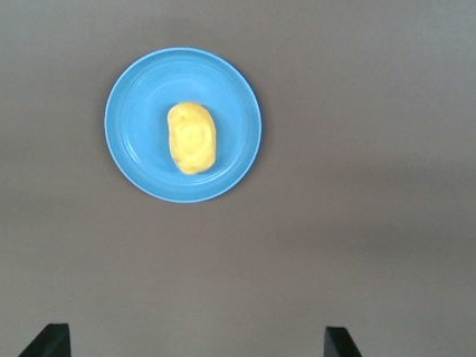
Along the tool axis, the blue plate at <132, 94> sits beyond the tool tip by 16.0 inches.
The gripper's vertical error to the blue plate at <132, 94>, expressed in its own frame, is 4.8 inches up.
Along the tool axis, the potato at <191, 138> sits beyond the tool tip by 14.7 inches.
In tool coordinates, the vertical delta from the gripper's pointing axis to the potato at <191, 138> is 2.6 inches up.
